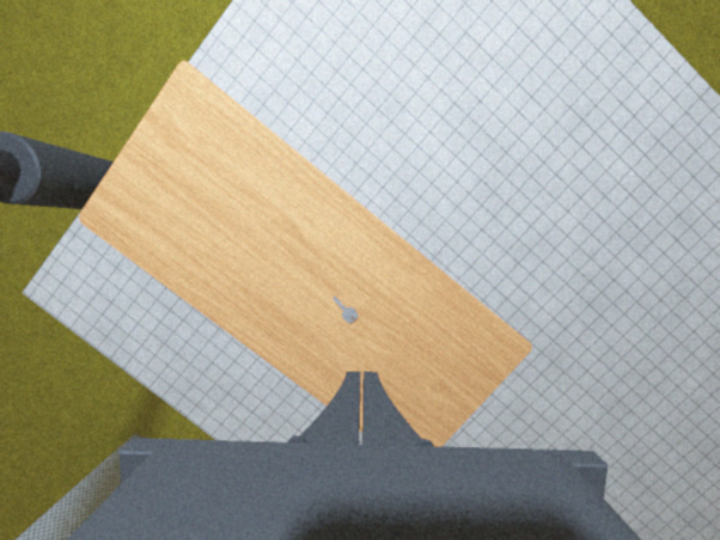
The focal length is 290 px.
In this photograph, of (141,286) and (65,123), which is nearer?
(141,286)

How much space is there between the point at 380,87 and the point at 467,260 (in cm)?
25.4

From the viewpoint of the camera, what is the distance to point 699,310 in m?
0.41

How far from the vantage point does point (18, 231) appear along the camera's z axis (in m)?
1.30

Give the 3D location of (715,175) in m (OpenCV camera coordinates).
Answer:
(0.469, -0.125, 0.387)

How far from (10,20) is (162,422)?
72.07 inches

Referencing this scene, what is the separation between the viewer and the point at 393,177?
0.39 meters

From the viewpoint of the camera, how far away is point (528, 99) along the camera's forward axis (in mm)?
376

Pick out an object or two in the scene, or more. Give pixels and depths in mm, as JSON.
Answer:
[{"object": "key", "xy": [346, 311], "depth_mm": 410}]

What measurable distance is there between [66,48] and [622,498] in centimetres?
217.9

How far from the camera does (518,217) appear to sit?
39.6cm

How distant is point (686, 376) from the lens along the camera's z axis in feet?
1.39

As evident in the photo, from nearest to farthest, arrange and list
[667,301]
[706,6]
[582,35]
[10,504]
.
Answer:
[582,35]
[667,301]
[706,6]
[10,504]

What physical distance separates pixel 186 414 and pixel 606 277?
637 millimetres

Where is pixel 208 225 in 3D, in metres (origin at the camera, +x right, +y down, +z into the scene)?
(-0.206, -0.060, 0.399)

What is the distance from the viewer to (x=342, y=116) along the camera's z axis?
381 mm

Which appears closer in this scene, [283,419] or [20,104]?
[283,419]

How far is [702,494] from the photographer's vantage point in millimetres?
449
